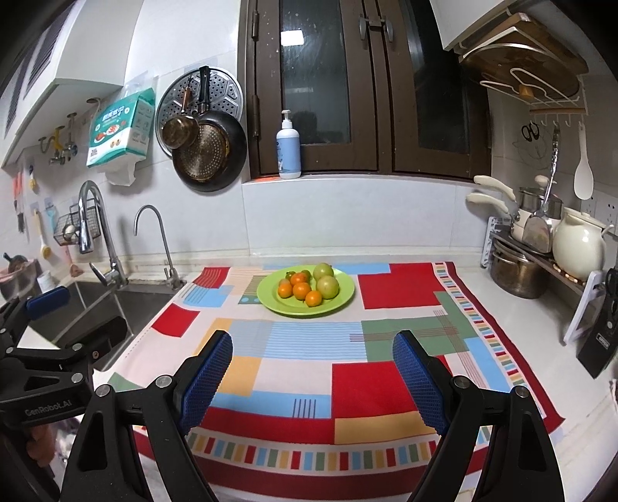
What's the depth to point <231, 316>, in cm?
Depth: 46.6 centimeters.
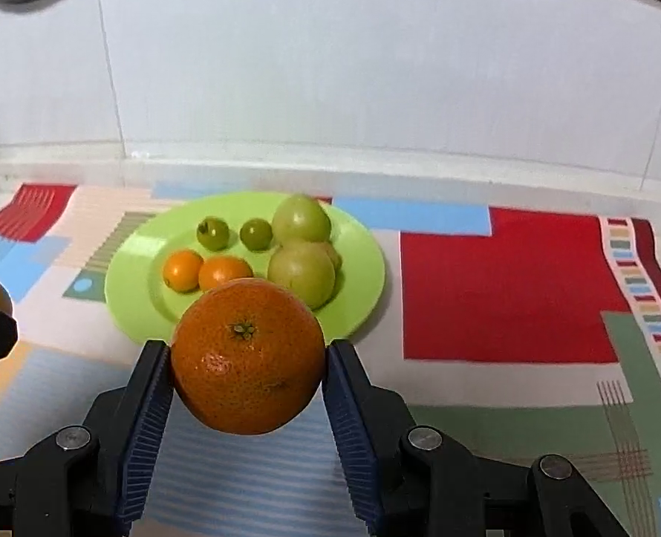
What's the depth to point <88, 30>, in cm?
Depth: 37.0 centimeters.
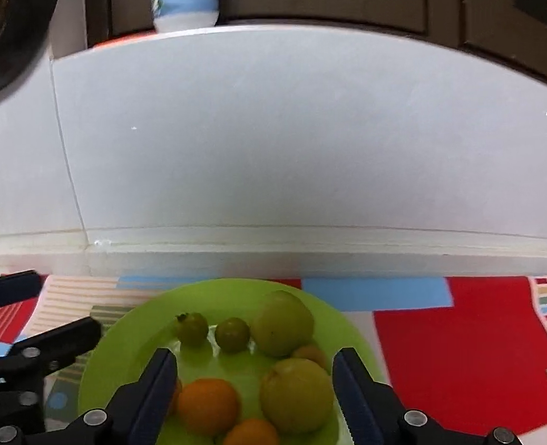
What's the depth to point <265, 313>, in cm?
Depth: 23.0 centimeters.
